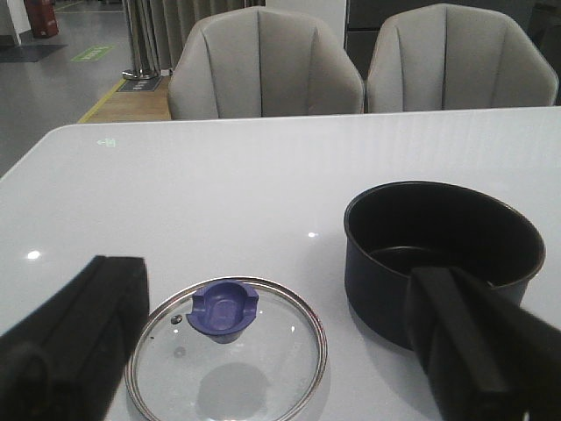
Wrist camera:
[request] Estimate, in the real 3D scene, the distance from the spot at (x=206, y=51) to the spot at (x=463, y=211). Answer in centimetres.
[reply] About 83.0cm.
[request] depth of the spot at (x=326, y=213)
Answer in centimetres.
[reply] About 57.9cm.
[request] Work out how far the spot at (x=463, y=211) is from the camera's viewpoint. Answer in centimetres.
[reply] About 45.3cm.
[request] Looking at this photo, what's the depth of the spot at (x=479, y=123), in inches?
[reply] About 33.5in.
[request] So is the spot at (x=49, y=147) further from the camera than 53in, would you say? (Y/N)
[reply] N.
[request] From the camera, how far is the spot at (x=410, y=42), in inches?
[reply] About 45.0in.
